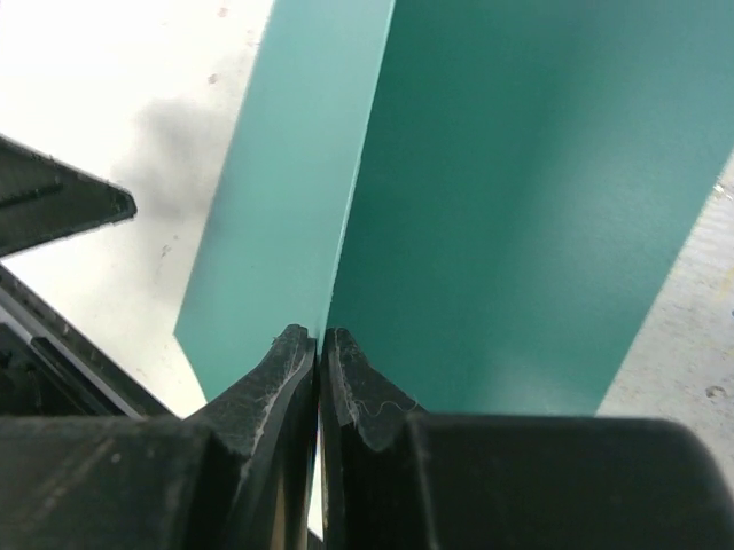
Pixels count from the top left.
(1) Which is more close to camera, the point at x=168, y=411 or the point at x=604, y=229?
Solution: the point at x=604, y=229
(2) What is the depth value of the point at x=166, y=190?
Solution: 36.6 centimeters
(3) Kindly provide the distance between the point at x=587, y=72 and the point at x=166, y=190.
Solution: 28.7 centimeters
(4) Is the point at x=224, y=85 or is the point at x=587, y=72 the farther one from the camera?
Solution: the point at x=224, y=85
